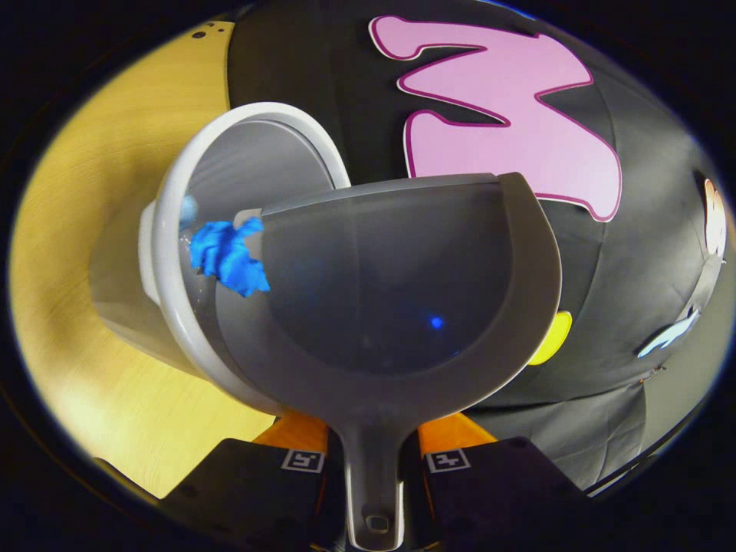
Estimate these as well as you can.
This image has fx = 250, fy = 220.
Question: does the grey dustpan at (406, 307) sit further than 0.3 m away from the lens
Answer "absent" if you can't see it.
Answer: nope

